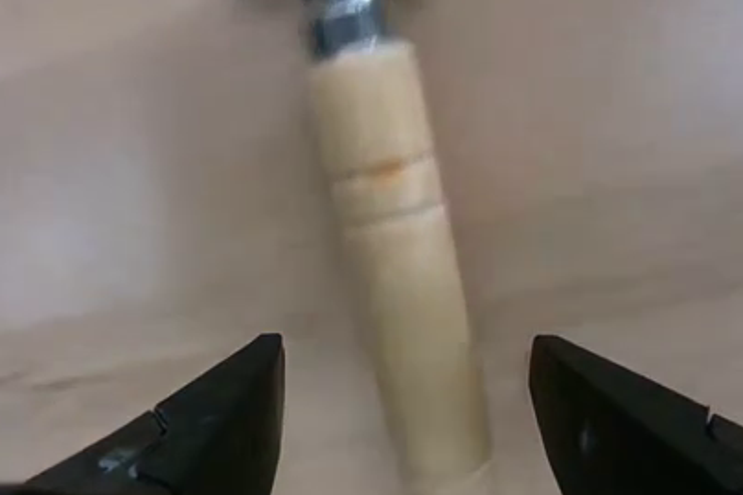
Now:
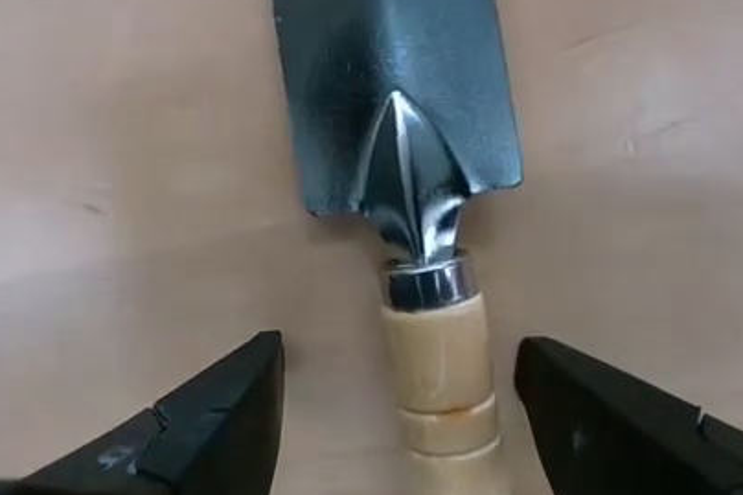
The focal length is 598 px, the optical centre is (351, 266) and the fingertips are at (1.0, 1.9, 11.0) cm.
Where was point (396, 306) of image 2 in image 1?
[316, 63]
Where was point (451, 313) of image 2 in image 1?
[367, 61]
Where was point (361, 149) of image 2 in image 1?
out of view
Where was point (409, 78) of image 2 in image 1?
out of view
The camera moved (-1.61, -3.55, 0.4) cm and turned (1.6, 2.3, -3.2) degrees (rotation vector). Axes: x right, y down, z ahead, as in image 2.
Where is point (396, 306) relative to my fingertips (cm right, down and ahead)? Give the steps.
In image 1: (316, 63)
Lens distortion: small
Corrected for the turn = (316, 63) rotated by (-1.6, -2.3, 3.2) degrees = (303, 79)
Shift in y = 79 - 306 = -227 px
Pixels from centre = 79 - 266 = -187 px
Depth = (focal length × move down - pixels from centre × move ahead) / shift = (598 × (-3.55) - (-187) × 0.4) / (-227) = (-2122.9 - (-74.8)) / (-227) = -2048.1 / (-227) = 9.0 cm
Right of the camera = (x - centre x) × depth / focal length = (396 - 351) × 9.0 / 598 = 0.7 cm
Down from the camera = (y - centre y) × depth / focal length = (306 - 266) × 9.0 / 598 = 0.6 cm
Offset = (right, down, depth) - fingertips = (0.7, 0.6, 9.0) - (1.0, 1.9, 11.0) = (-0.3, -1.3, -2.0) cm
Between the fingers? no
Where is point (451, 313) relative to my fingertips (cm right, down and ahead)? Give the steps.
In image 1: (367, 61)
Lens distortion: small
Corrected for the turn = (367, 61) rotated by (-1.6, -2.3, 3.2) degrees = (354, 80)
Shift in y = 80 - 313 = -233 px
Pixels from centre = 80 - 266 = -186 px
Depth = (focal length × move down - pixels from centre × move ahead) / shift = (598 × (-3.55) - (-186) × 0.4) / (-233) = (-2122.9 - (-74.4)) / (-233) = -2048.5 / (-233) = 8.8 cm
Right of the camera = (x - centre x) × depth / focal length = (451 - 351) × 8.8 / 598 = 1.5 cm
Down from the camera = (y - centre y) × depth / focal length = (313 - 266) × 8.8 / 598 = 0.7 cm
Offset = (right, down, depth) - fingertips = (1.5, 0.7, 8.8) - (1.0, 1.9, 11.0) = (0.5, -1.2, -2.2) cm
Between the fingers? no
